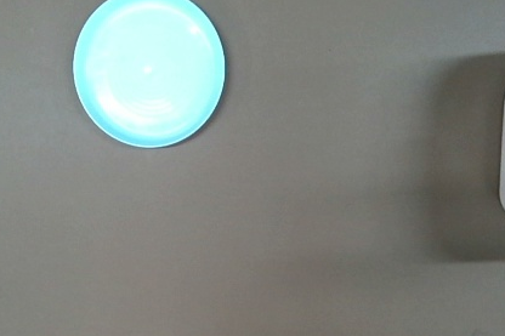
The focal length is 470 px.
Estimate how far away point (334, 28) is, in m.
0.565
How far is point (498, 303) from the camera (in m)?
0.620
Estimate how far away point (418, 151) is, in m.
0.587
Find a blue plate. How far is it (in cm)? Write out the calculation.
Location: (149, 69)
Edges: (73, 67), (223, 67)
Apparent size = 223 - 73 = 150 px
Actual size ≈ 18.5 cm
Depth = focal length × actual size / apparent size = 470 × 18.5 / 150 = 58.0 cm
